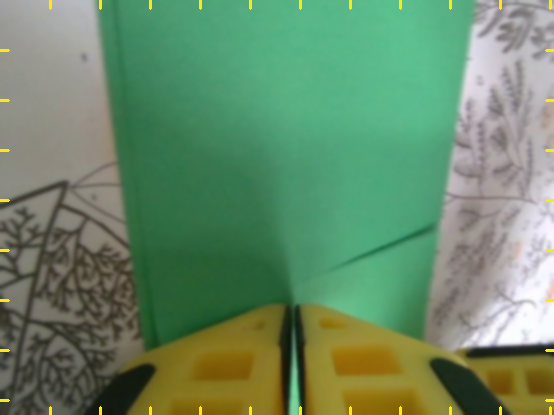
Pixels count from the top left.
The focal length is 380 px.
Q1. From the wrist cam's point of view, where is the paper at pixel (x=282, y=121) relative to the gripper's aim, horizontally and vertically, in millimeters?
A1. left: 2 mm, up: 48 mm

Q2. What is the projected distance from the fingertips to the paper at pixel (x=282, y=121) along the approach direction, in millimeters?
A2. about 7 mm

